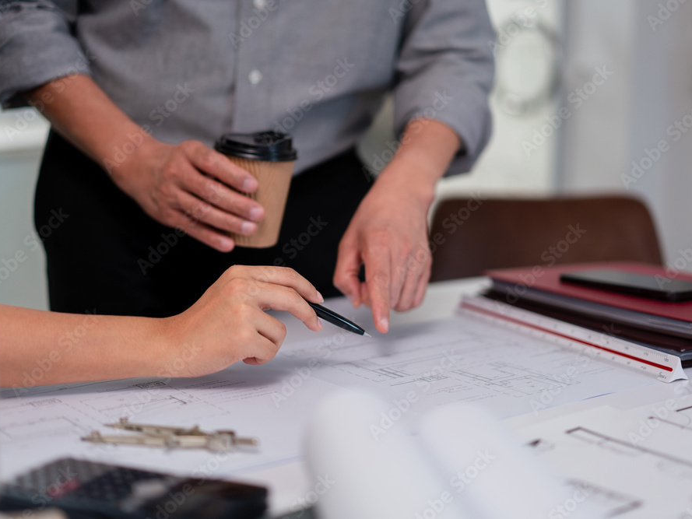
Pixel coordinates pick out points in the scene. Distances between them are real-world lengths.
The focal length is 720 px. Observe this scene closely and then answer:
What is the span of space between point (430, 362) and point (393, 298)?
4.7 inches

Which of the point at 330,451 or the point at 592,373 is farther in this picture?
the point at 592,373

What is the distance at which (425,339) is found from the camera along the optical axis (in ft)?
3.14

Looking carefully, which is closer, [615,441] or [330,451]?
[330,451]

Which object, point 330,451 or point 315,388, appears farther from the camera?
point 315,388

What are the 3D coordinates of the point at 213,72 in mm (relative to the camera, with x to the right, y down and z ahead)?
(-200, -282, 1097)

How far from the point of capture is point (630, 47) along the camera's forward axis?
8.37ft

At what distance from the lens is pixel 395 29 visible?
122 cm

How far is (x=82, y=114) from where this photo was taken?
1017 mm

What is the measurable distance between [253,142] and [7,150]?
1.90m

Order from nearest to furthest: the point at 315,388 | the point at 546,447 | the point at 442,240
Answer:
the point at 546,447, the point at 315,388, the point at 442,240

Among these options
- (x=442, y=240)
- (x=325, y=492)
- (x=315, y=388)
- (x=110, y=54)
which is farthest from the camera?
(x=442, y=240)

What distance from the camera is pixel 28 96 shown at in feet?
3.56

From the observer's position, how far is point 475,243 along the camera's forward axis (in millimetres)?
1664

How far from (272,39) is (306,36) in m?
0.06

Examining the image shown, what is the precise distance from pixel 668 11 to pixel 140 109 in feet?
6.98

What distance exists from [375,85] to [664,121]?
5.85ft

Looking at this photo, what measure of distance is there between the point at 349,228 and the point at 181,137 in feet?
1.06

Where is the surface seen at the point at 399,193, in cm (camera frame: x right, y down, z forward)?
(8, -9, 102)

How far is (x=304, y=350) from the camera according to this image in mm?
899

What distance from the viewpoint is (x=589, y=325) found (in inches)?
36.6

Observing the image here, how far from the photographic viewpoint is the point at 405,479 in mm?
449

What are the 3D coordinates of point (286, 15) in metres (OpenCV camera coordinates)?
(-0.09, -0.37, 1.11)
